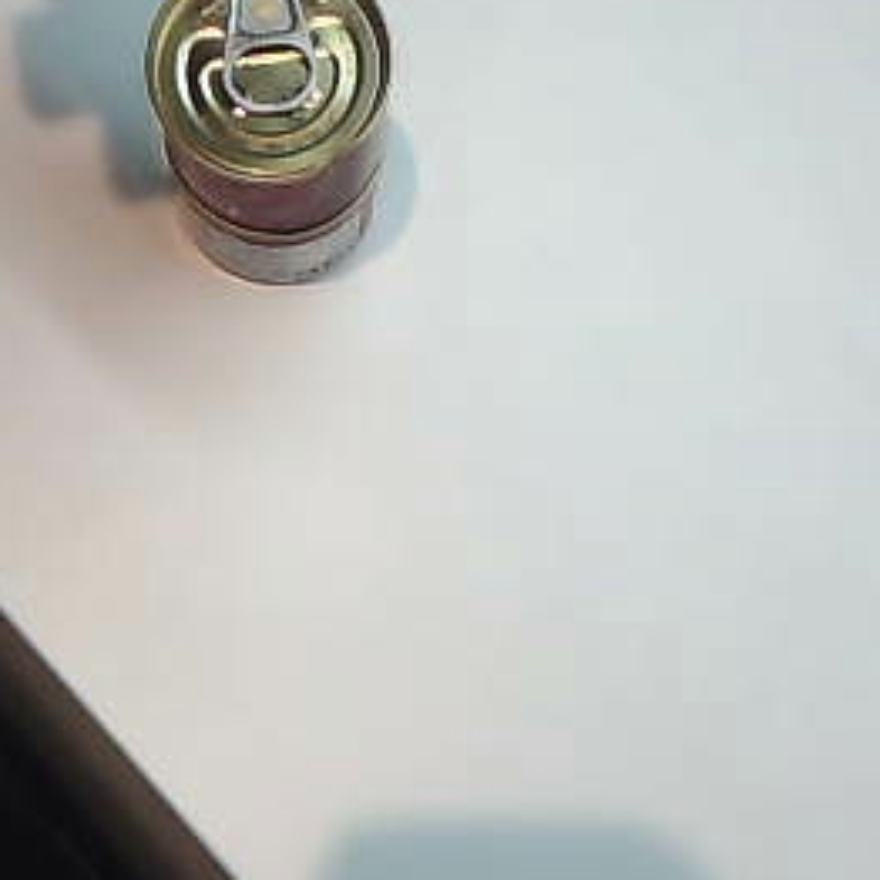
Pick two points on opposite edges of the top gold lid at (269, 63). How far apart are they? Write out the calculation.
True span ≈ 5.3 cm
Edge pixels: (149, 63), (387, 63)
Span in the image = 387 − 149 = 238 px
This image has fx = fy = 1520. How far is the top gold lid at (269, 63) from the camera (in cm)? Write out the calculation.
Depth = focal length × true span / span in the image = 1520 × 5.3 / 238 = 33.8 cm
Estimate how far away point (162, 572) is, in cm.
38.8
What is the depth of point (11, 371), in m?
0.398
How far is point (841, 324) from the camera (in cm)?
39.8
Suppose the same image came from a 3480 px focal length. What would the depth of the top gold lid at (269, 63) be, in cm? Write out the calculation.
Depth = focal length × true span / span in the image = 3480 × 5.3 / 238 = 77.5 cm
